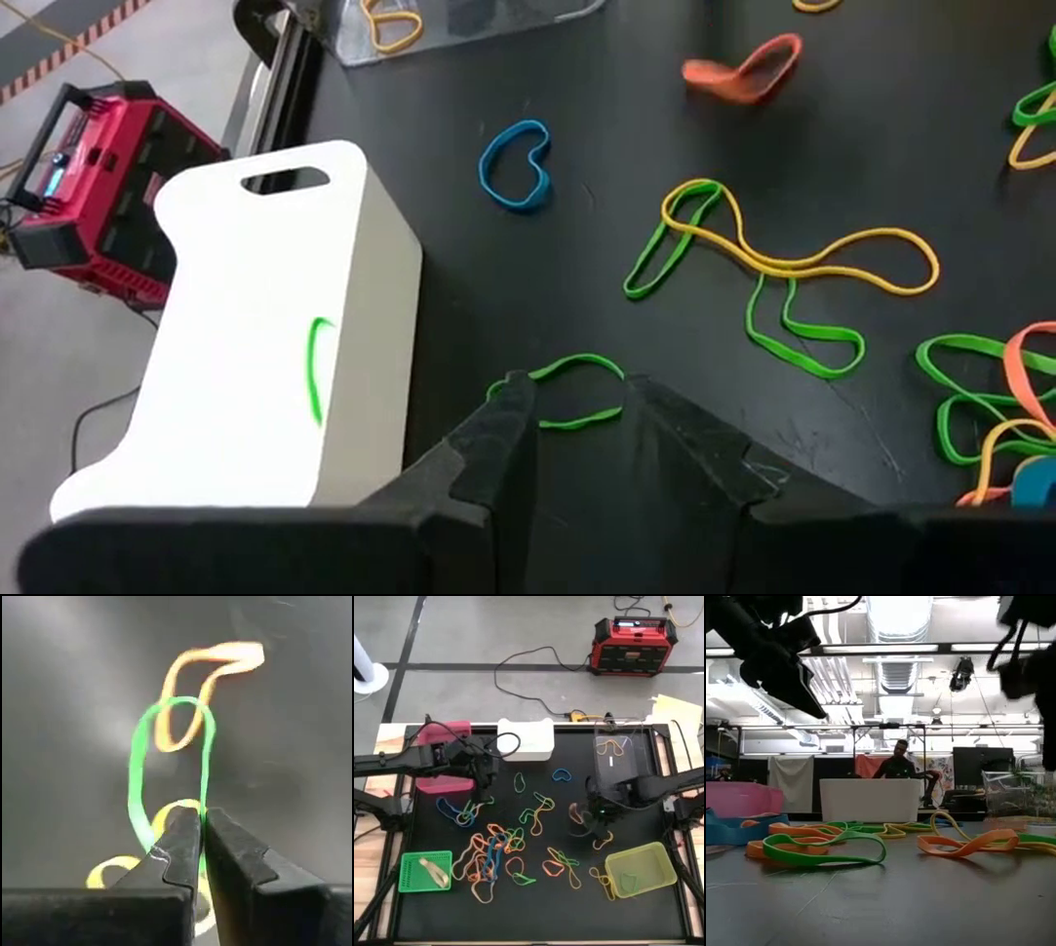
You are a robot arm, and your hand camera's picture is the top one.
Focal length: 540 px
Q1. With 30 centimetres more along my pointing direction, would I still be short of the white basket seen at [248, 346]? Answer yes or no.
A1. No.

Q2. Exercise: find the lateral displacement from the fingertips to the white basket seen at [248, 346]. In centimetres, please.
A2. 19 centimetres to the left.

